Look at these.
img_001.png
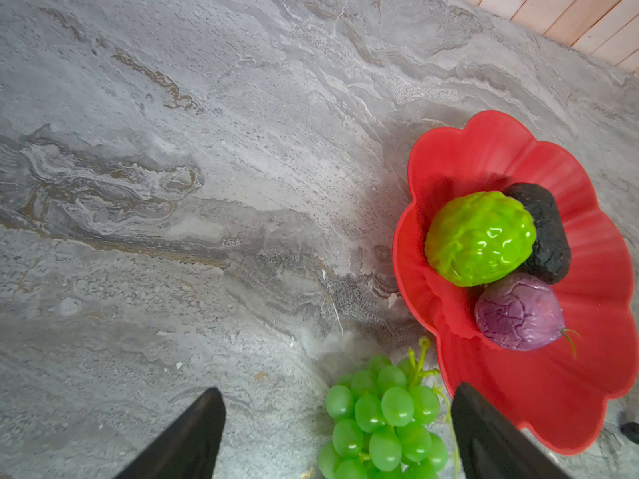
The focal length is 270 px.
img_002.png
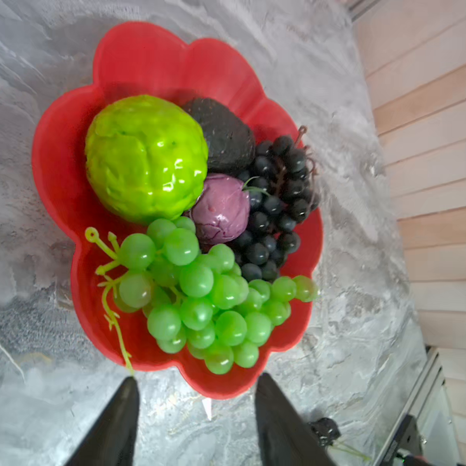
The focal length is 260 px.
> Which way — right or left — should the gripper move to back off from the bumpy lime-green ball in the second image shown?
right
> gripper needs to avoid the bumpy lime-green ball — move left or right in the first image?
left
